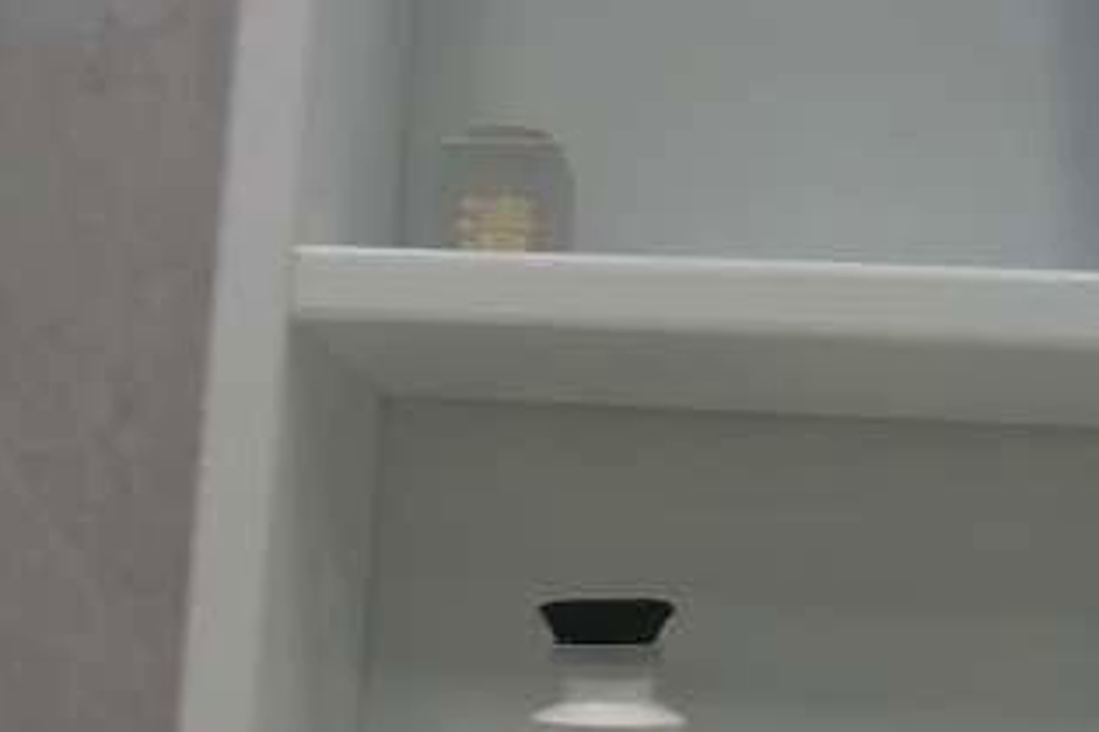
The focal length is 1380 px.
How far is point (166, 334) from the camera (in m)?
0.416
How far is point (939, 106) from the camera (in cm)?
38.1
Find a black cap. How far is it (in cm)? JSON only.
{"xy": [607, 621], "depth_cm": 33.3}
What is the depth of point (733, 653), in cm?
38.9
